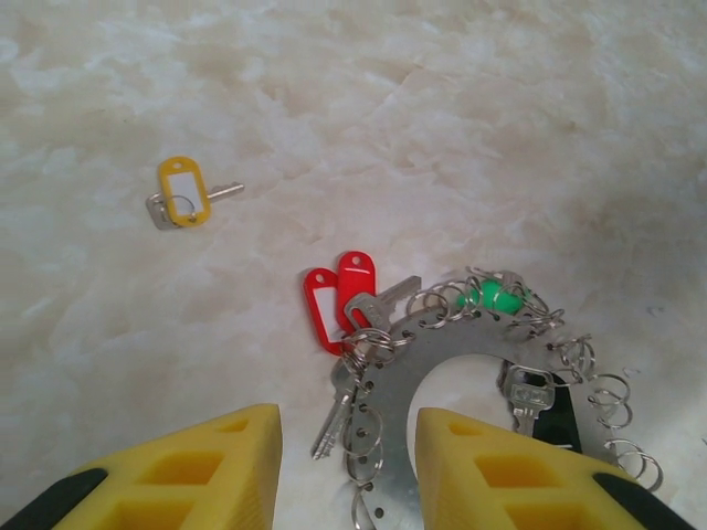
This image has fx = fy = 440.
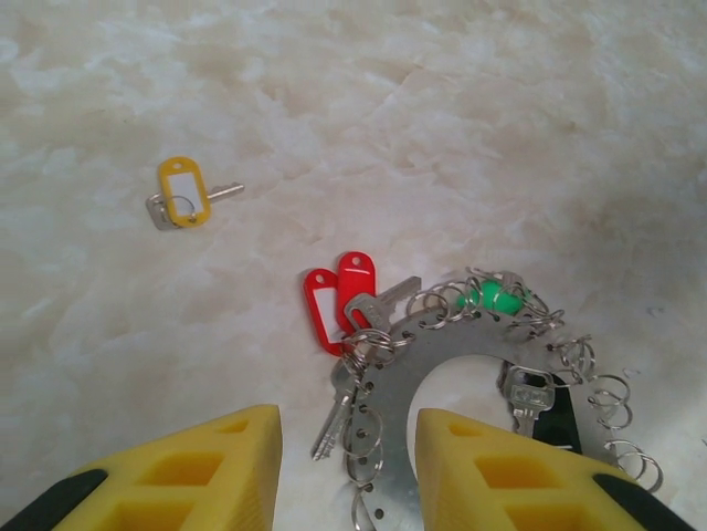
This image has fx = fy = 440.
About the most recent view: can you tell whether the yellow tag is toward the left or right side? left
